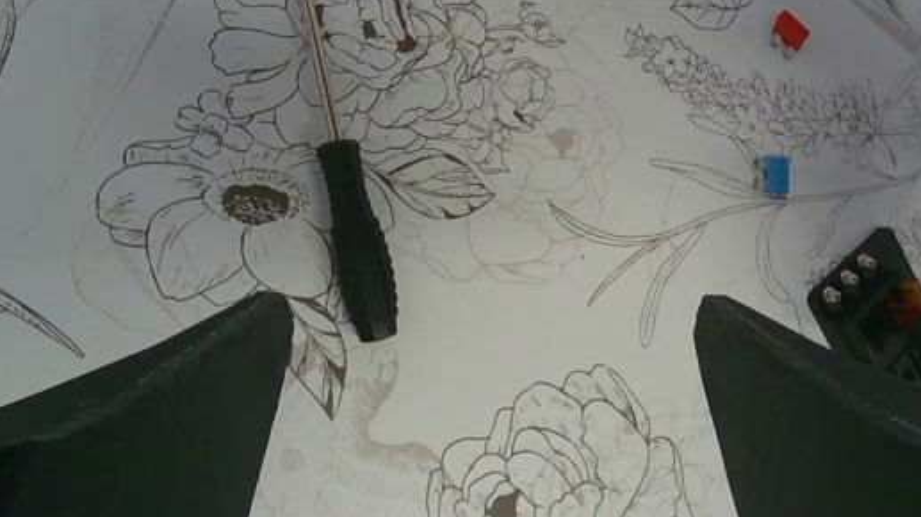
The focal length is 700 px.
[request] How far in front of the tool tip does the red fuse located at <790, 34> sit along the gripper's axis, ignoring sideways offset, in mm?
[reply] 220
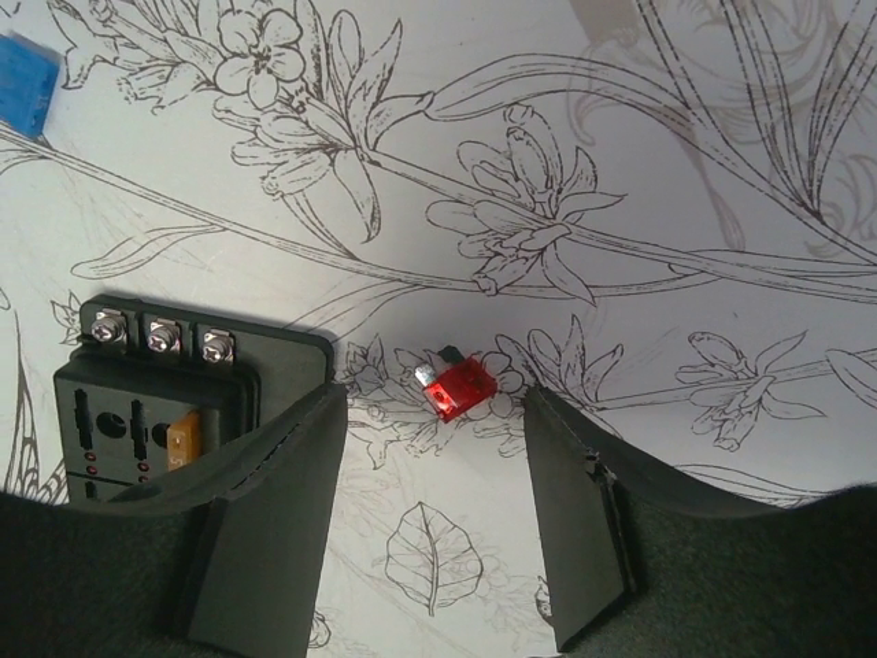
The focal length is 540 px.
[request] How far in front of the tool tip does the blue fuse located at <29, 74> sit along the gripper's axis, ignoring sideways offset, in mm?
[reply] 45
